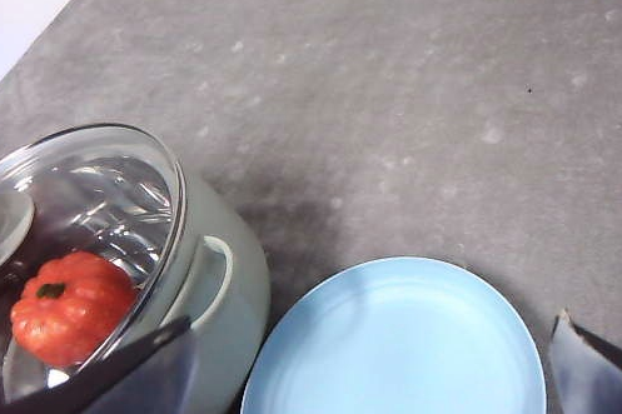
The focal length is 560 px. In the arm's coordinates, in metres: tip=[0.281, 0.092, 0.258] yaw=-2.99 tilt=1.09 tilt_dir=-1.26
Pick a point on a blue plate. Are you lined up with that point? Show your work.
Blue plate: at (396, 387)
Going straight down, the gripper lands: below the picture
Offset right in the picture ≈ -0.053 m
Offset up in the picture ≈ 0.094 m
Picture right, in the arm's axes = (cos(yaw), sin(yaw)) = (cos(-2.99), sin(-2.99)) = (-0.989, -0.151)
Picture up, in the arm's axes = (-sin(yaw), cos(yaw)) = (0.151, -0.989)
Move = offset right · picture right + offset up · picture up = -0.053 · (-0.989, -0.151) + 0.094 · (0.151, -0.989) = (0.067, -0.085) m
Goal = tip + move = (0.281, 0.092) + (0.067, -0.085) = (0.348, 0.007) m
Distance to move = √(0.067² + (-0.085)²) = 0.108 m
Lined up (within 0.02 m)? 0.108 ≥ 0.02, so no
